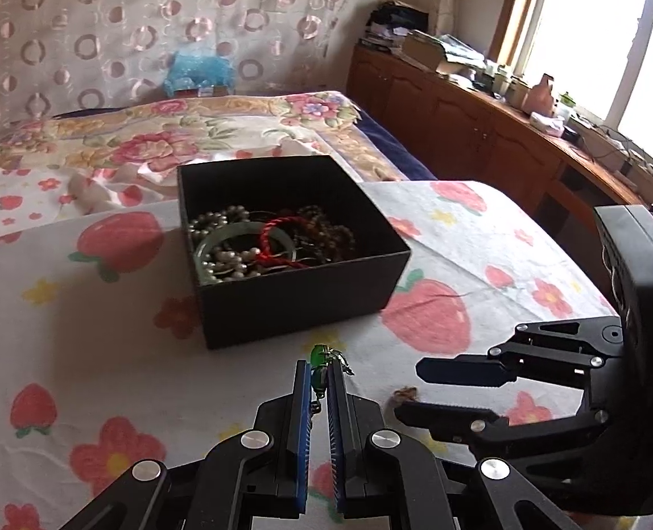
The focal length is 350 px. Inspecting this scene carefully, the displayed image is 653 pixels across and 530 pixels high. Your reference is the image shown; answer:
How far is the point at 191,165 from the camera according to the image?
23.7cm

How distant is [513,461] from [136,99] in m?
2.122

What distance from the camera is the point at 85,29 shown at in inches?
45.39

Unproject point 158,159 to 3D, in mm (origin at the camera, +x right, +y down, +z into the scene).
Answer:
(-464, -301, 867)

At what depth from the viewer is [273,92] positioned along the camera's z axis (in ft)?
6.323

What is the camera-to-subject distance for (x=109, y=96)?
148.7 centimetres

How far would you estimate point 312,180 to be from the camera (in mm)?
290

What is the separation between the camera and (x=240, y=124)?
110.0 centimetres

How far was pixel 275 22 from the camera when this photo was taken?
64.15 inches

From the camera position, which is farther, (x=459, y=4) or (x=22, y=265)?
(x=459, y=4)

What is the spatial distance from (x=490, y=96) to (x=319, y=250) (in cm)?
164.4

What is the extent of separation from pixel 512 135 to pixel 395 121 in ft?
2.494

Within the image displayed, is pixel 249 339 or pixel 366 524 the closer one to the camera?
pixel 366 524

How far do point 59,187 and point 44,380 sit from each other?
2.624ft

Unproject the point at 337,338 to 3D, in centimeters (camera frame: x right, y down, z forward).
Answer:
(0.7, 4.7, 22.2)

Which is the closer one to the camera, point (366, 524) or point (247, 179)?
point (366, 524)

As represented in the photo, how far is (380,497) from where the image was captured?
60 millimetres

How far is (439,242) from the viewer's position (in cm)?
32.6

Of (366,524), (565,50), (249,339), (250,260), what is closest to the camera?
(366,524)

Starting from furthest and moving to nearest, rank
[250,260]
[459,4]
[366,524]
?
[459,4] > [250,260] > [366,524]

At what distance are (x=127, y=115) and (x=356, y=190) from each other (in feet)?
3.907

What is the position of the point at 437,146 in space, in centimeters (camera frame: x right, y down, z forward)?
(54.8, -59.4, 161.0)

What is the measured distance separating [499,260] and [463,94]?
4.581ft
